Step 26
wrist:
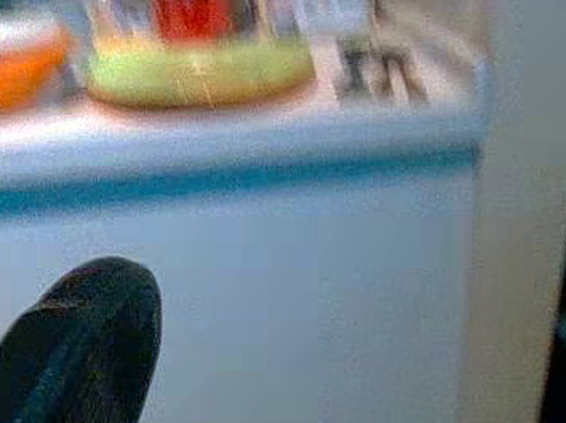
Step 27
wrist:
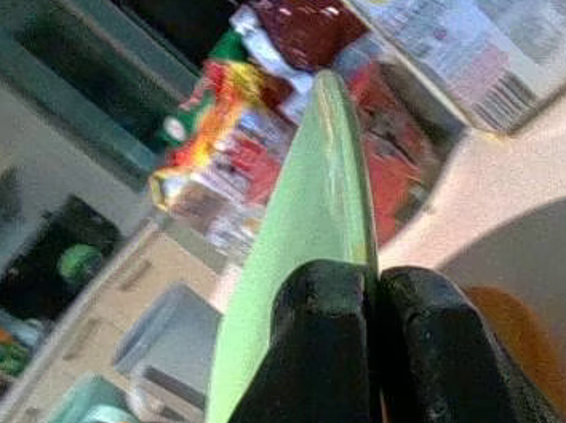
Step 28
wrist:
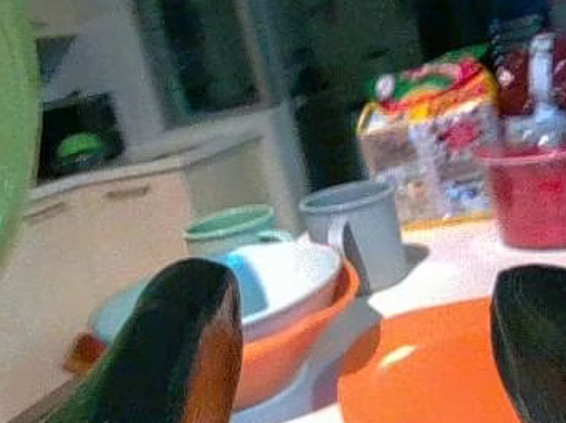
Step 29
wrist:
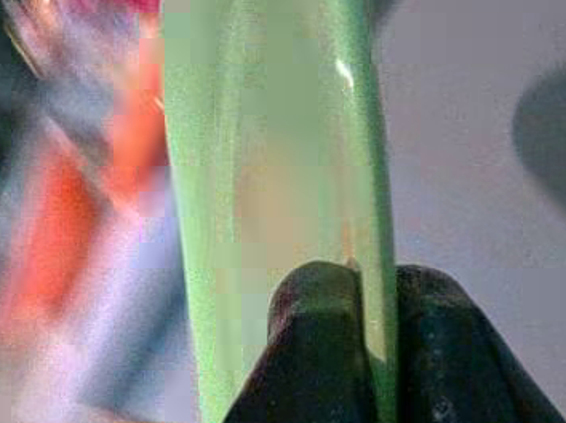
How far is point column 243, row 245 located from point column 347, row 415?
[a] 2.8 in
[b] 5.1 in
b
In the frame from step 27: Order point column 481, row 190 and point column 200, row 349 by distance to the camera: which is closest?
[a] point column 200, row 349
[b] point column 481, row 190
b
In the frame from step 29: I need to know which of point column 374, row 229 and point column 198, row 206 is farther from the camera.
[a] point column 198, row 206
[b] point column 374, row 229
a
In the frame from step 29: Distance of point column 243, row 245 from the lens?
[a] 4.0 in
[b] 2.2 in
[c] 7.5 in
c
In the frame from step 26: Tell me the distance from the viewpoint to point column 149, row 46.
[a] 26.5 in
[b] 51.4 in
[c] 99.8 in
a
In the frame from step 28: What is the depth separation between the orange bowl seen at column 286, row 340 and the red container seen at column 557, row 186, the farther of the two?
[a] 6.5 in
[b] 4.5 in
a
